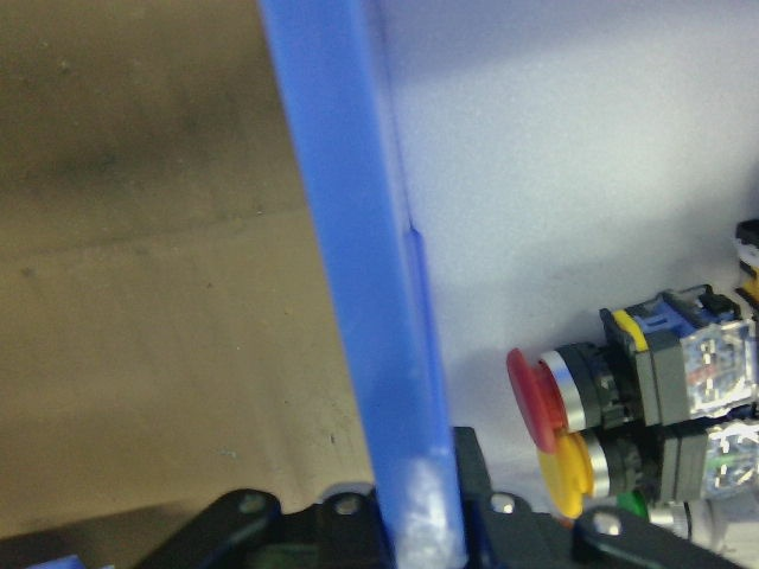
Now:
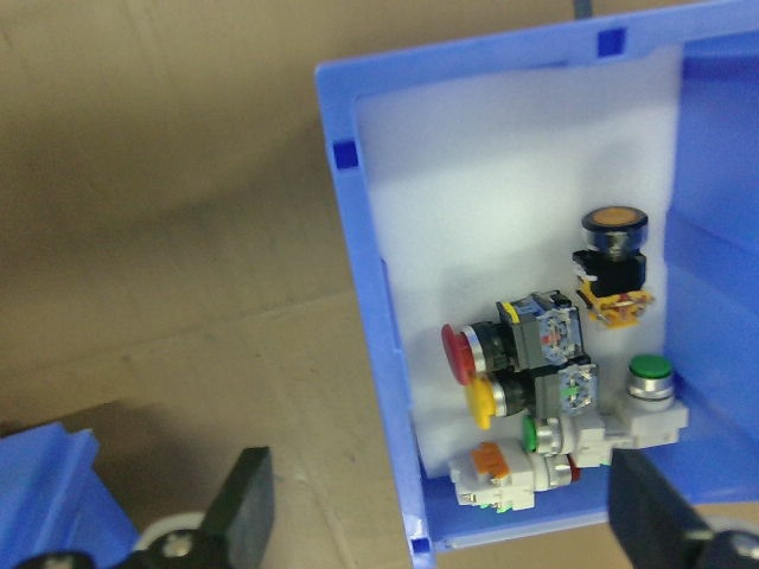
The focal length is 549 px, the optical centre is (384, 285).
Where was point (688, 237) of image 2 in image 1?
out of view
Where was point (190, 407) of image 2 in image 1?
[117, 349]
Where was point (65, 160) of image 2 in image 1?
out of view
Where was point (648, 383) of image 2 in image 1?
out of view
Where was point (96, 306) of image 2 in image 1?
out of view
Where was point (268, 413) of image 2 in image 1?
[224, 366]
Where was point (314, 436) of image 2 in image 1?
[285, 404]
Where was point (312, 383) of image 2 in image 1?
[285, 331]
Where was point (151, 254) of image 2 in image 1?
[58, 120]
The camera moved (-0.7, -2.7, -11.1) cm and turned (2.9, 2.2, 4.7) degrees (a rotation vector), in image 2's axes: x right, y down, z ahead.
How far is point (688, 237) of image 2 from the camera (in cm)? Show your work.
Same point in image 1: out of view, so can't triangulate
Estimated depth ≈ 33.6 cm
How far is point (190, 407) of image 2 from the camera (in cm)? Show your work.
Same point in image 1: (117, 349)
Lens distortion: small
Without the rotation = (117, 349) rotated by (-2.9, -2.2, -4.7) degrees = (96, 402)
Disparity in x = 96 - 190 = -94 px
Pixels from centre = 96 - 384 = -288 px
Depth = (focal length · move right - pixels from centre · move ahead) / disparity = (549 · (-0.7) - (-288) · (-11.1)) / (-94) = (-384.3 - 3196.8) / (-94) = -3581.1 / (-94) = 38.1 cm
